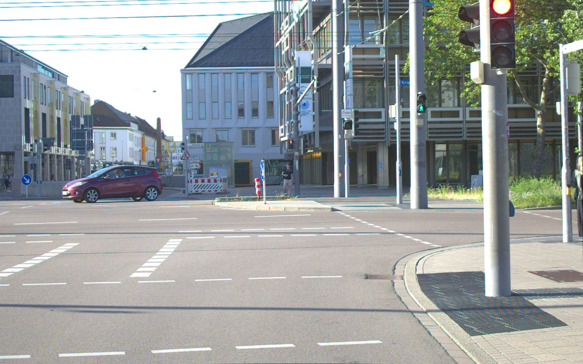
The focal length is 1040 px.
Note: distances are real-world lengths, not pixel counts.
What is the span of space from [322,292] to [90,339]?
12.7 ft

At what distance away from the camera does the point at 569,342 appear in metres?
8.56

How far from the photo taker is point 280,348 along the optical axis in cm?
849

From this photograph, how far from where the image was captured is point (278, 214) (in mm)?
27524

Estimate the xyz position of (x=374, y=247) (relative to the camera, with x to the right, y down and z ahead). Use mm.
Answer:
(1487, 1206, 18266)

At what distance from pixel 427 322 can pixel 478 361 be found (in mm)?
1861

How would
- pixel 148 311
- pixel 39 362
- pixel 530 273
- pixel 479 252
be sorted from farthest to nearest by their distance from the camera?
pixel 479 252 → pixel 530 273 → pixel 148 311 → pixel 39 362

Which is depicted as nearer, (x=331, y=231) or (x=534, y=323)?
(x=534, y=323)

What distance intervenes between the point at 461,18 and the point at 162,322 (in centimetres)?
4955

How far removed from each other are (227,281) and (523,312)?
13.8 ft

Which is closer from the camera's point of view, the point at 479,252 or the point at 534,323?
the point at 534,323

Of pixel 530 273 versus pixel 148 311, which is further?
pixel 530 273

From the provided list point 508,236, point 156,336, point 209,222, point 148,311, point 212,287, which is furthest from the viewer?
point 209,222

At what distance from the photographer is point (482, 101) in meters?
73.2

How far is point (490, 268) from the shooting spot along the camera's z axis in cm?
1438

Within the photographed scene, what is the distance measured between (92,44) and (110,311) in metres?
27.3

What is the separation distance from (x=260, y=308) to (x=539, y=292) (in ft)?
10.6

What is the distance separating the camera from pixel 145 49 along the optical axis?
121ft

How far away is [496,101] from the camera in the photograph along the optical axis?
73.2 metres

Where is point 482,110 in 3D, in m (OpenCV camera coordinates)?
(12.46, -4.37, 67.37)

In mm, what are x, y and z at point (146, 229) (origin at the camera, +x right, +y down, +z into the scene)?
(-3182, 1133, 23202)

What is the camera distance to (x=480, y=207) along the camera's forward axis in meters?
29.8

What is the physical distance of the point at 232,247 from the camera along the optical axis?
18.4 metres
